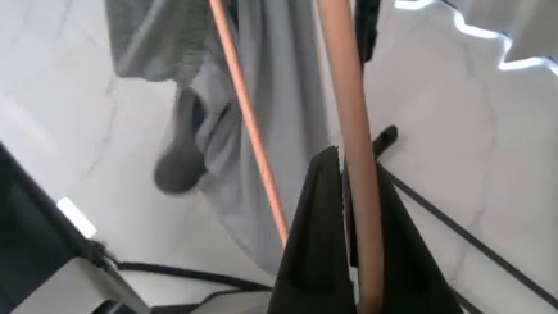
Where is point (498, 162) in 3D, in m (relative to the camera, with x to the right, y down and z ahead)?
(0.619, 0.014, 1.116)

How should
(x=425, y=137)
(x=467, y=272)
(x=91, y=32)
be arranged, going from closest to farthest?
(x=467, y=272)
(x=425, y=137)
(x=91, y=32)

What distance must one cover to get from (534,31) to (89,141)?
1.35m

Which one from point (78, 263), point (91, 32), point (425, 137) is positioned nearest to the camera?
point (78, 263)

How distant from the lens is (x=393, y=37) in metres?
1.37

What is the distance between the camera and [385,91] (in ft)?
4.17

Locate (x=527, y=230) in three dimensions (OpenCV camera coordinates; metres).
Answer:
(0.648, 0.190, 1.015)

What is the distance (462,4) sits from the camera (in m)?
1.33

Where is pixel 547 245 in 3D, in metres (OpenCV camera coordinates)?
(0.686, 0.226, 0.990)

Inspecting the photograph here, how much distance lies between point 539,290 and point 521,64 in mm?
705

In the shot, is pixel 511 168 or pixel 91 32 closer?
pixel 511 168

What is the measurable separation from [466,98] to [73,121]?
3.920 feet

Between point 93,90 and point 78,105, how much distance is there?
0.221ft

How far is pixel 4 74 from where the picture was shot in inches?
54.66

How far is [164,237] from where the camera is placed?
1.09 meters

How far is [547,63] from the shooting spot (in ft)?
4.05

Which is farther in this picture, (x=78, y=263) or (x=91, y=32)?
(x=91, y=32)

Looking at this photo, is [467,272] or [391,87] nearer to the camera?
[467,272]

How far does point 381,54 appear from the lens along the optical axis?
52.81 inches

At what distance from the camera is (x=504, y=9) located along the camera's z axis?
1.22 metres

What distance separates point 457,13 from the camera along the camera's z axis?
136.5 centimetres

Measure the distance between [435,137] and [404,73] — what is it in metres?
0.25

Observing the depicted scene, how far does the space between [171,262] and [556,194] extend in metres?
1.04
